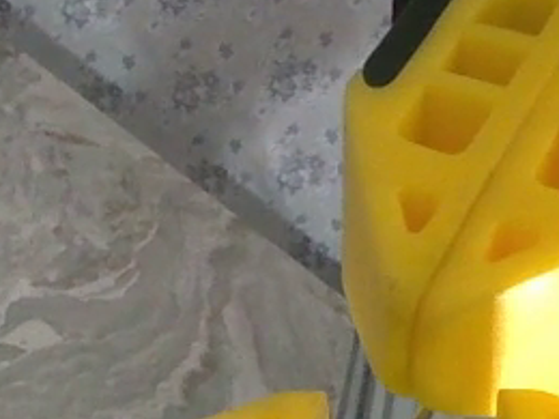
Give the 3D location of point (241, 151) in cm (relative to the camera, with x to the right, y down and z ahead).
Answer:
(-3.0, -5.0, 71.5)

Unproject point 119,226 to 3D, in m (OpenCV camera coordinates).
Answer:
(-0.113, 0.011, 0.627)

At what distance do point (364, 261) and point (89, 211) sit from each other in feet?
1.774

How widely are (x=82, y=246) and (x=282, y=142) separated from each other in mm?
191

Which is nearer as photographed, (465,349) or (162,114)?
(465,349)

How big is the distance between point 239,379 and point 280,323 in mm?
82

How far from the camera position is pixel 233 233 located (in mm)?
712

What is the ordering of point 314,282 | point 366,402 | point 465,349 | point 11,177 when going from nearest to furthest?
1. point 465,349
2. point 11,177
3. point 366,402
4. point 314,282

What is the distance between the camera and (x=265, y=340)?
2.118 feet

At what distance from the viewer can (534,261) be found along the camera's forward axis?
8.4 centimetres

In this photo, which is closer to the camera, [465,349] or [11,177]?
[465,349]

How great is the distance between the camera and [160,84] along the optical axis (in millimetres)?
702

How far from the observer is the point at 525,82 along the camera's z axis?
0.099 metres

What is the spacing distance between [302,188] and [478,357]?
0.633 metres

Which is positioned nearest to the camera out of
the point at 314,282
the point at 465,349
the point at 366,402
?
the point at 465,349

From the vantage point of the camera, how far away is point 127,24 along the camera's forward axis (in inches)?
26.85

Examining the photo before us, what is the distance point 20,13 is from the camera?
0.698 m

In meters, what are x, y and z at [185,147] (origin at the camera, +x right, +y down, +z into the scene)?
(-0.077, -0.054, 0.726)

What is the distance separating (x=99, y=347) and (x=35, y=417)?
71mm

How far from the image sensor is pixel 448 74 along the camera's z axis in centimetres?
10.3

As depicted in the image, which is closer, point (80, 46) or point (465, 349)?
point (465, 349)

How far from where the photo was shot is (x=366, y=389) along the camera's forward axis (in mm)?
677

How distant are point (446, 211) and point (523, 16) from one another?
37 mm
